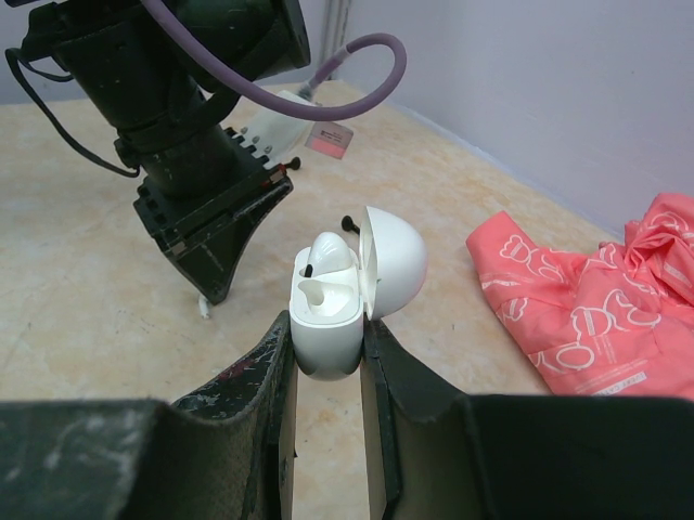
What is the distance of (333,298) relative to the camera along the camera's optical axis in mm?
119

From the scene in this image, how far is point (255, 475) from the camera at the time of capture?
0.07 metres

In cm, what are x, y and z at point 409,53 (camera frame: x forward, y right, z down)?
(76.3, 11.3, -38.0)

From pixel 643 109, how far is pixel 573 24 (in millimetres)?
145

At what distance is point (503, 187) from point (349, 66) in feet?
1.47

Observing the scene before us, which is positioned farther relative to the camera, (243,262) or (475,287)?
(475,287)

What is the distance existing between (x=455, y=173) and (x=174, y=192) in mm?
462

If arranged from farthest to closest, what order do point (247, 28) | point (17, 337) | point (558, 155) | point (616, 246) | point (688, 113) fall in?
point (558, 155), point (688, 113), point (616, 246), point (17, 337), point (247, 28)

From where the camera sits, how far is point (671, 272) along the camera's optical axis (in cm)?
36.6

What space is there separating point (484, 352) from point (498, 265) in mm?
89

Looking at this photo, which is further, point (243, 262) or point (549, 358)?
point (243, 262)

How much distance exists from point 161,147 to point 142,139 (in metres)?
0.01

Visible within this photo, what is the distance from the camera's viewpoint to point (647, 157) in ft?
1.73

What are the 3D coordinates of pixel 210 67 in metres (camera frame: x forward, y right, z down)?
(0.196, -0.063, -0.091)

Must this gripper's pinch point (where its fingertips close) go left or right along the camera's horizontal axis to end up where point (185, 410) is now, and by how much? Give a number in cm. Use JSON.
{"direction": "left", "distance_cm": 2.3}

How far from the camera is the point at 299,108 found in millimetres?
213

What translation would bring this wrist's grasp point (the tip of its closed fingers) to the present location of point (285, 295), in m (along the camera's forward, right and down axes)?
(0.228, -0.050, 0.008)

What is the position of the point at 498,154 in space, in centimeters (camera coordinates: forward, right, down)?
(68.8, 24.6, -17.8)

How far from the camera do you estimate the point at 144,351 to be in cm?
30.8

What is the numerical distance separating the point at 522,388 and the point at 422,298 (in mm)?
117

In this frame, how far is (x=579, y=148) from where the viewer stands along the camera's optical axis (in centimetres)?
58.7

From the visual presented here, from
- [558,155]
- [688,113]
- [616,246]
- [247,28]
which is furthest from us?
[558,155]

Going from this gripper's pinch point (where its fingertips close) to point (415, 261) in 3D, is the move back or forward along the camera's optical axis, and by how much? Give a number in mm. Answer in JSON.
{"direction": "back", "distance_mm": 36}

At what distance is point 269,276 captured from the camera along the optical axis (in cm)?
39.1

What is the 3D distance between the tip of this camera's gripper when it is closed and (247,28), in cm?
15.1

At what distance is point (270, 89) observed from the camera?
768mm

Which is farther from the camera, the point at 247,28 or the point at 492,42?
the point at 492,42
